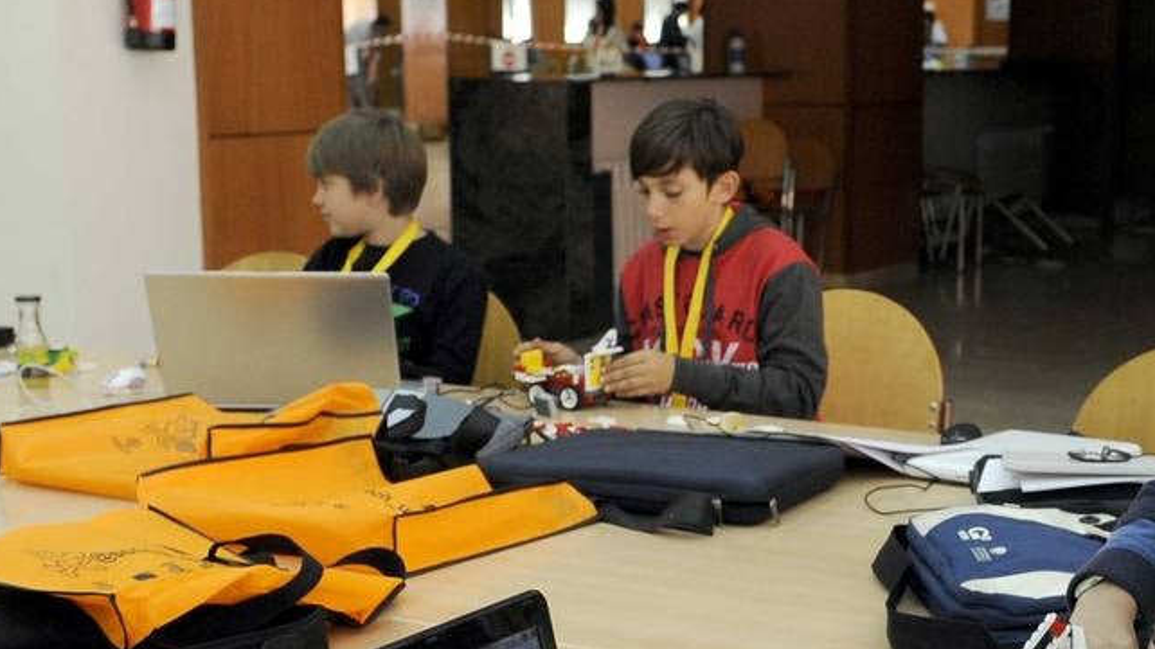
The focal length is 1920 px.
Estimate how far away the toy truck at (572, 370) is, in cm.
366.6
